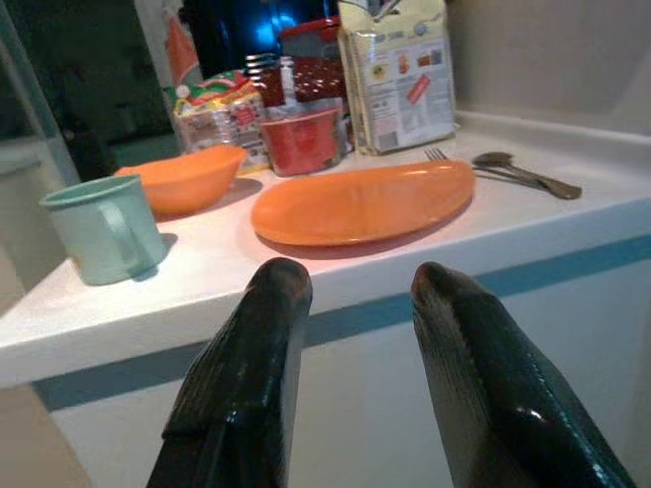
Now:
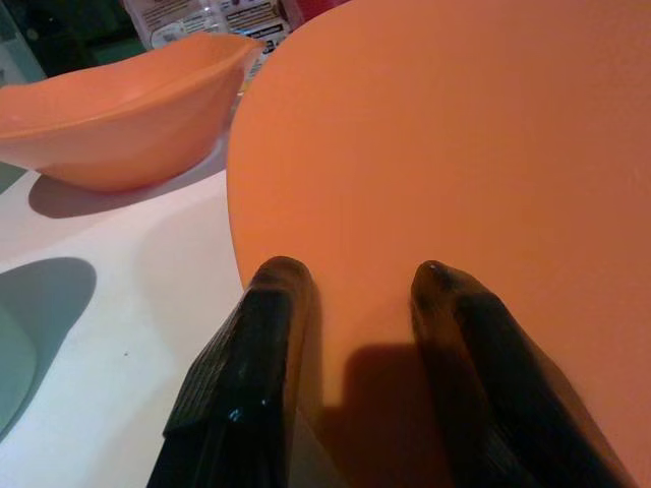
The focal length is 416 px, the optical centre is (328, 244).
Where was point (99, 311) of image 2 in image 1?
[180, 242]
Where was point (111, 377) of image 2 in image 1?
[190, 253]
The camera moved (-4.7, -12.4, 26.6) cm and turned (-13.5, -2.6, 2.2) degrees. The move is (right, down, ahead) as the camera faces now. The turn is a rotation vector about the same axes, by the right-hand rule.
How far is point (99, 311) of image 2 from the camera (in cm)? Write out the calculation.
In image 1: (180, 242)
Lens distortion: small
With the camera's turn undone = (180, 242) rotated by (13.5, 2.6, -2.2) degrees = (195, 148)
Disparity in y = 148 - 311 = -163 px
Pixels from centre = 148 - 244 = -96 px
Depth = (focal length · move down - pixels from centre · move ahead) / disparity = (416 · (-12.4) - (-96) · 26.6) / (-163) = (-5158.4 - (-2553.6)) / (-163) = -2604.8 / (-163) = 16.0 cm
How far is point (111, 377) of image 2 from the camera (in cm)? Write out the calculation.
In image 1: (190, 253)
Lens distortion: small
With the camera's turn undone = (190, 253) rotated by (13.5, 2.6, -2.2) degrees = (207, 159)
Disparity in y = 159 - 377 = -218 px
Pixels from centre = 159 - 244 = -85 px
Depth = (focal length · move down - pixels from centre · move ahead) / disparity = (416 · (-12.4) - (-85) · 26.6) / (-218) = (-5158.4 - (-2261)) / (-218) = -2897.4 / (-218) = 13.3 cm
